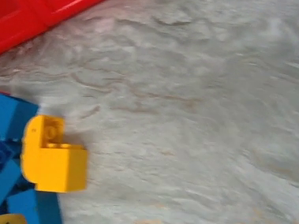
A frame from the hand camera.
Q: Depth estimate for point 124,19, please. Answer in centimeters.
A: Estimated at 31.8 cm.
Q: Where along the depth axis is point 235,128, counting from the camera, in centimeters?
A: The depth is 25.9 cm.
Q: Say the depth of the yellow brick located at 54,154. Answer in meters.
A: It's roughly 0.288 m from the lens.
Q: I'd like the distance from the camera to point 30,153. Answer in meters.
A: About 0.299 m.
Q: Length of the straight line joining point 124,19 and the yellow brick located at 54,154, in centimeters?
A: Looks like 15.0 cm.
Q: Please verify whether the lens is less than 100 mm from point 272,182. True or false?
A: false
